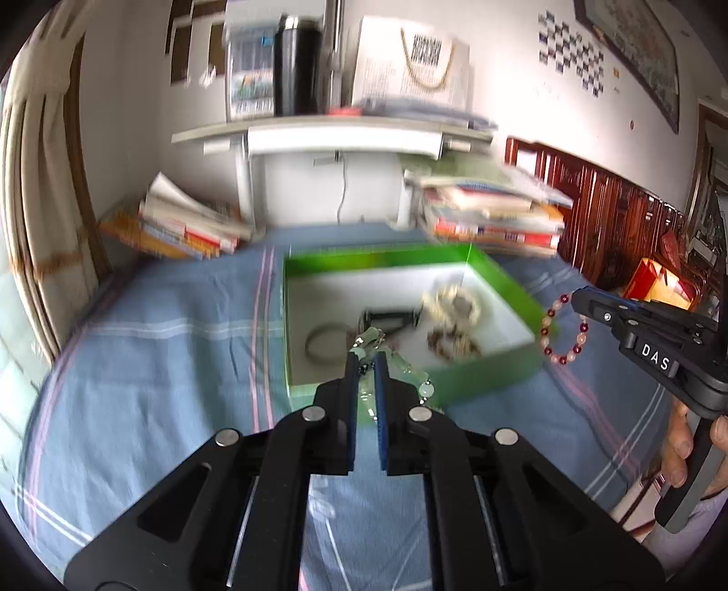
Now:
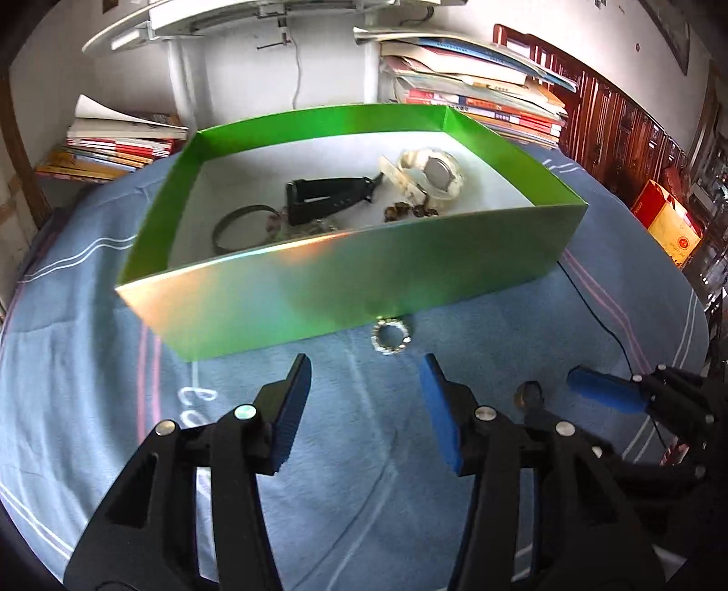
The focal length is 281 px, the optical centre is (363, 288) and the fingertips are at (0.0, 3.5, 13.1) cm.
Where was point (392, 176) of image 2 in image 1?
[431, 308]
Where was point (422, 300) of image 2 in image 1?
[451, 401]
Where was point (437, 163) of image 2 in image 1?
[462, 299]
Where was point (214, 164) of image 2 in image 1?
[296, 284]
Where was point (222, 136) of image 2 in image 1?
[304, 264]
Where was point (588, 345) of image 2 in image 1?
[562, 421]
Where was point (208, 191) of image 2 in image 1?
[294, 305]
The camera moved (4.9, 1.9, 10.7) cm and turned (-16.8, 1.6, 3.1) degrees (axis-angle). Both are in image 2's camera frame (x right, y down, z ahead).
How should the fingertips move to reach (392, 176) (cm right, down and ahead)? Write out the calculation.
In image 1: (431, 308)
Lens distortion: too large to triangulate
Estimated depth: about 23.8 cm
Right of the camera: about 2.6 cm
Down from the camera: about -10.2 cm
Offset = (right, down, depth) - fingertips = (2.6, -10.2, 23.8) - (0.0, 3.5, 13.1) = (2.6, -13.7, 10.7) cm
Would the fingertips close on that exact spot? no
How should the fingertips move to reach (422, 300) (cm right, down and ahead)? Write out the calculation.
In image 1: (451, 401)
Lens distortion: too large to triangulate
Estimated depth: about 16.1 cm
Right of the camera = (x - centre x) * depth / focal length = (422 - 363) * 16.1 / 281 = 3.4 cm
Down from the camera = (y - centre y) * depth / focal length = (300 - 288) * 16.1 / 281 = 0.7 cm
Offset = (right, down, depth) - fingertips = (3.4, 0.7, 16.1) - (0.0, 3.5, 13.1) = (3.4, -2.8, 3.0) cm
Would the fingertips close on that exact spot? no
